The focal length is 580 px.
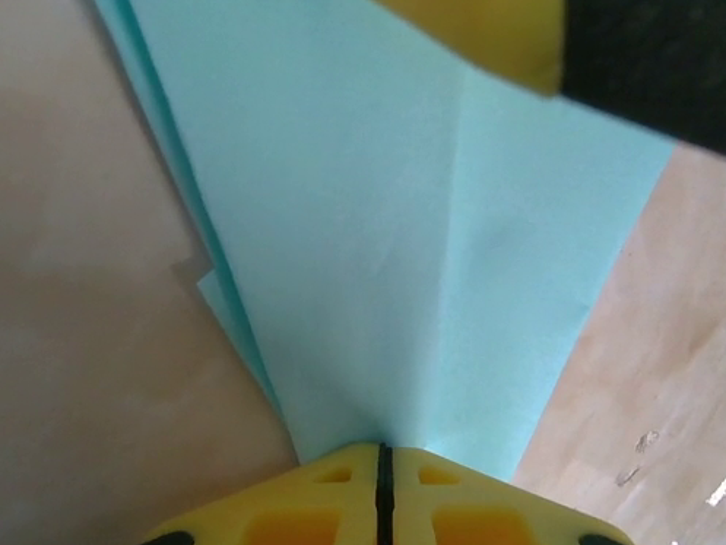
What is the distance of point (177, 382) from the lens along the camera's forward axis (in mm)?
72

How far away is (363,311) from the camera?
0.084m

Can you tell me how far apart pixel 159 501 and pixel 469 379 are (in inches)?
2.10

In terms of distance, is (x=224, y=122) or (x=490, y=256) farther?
(x=490, y=256)

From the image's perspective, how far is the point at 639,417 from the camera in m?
0.147

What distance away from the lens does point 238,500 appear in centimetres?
7.2

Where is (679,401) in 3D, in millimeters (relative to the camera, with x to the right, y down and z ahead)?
(89, 36, 158)

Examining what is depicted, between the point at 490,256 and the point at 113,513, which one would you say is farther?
the point at 490,256

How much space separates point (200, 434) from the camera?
7.6 cm

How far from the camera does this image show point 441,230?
0.087 m

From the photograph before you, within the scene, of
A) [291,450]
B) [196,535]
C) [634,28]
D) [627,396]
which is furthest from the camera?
[627,396]

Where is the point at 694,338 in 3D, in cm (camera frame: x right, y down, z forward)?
(8.9, 1.8, 15.1)

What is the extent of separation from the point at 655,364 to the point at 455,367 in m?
0.073

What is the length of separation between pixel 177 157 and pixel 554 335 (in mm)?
80

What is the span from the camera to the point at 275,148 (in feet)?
0.227

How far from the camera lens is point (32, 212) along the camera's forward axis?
0.058 m

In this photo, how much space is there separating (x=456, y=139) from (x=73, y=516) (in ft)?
0.230

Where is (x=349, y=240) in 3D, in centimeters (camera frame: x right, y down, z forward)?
(-0.2, -0.4, 7.9)

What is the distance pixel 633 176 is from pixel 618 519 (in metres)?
0.103

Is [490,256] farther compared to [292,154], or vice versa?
[490,256]

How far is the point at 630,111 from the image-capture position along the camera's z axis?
31 mm

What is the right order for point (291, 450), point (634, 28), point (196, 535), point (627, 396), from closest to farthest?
point (634, 28), point (196, 535), point (291, 450), point (627, 396)
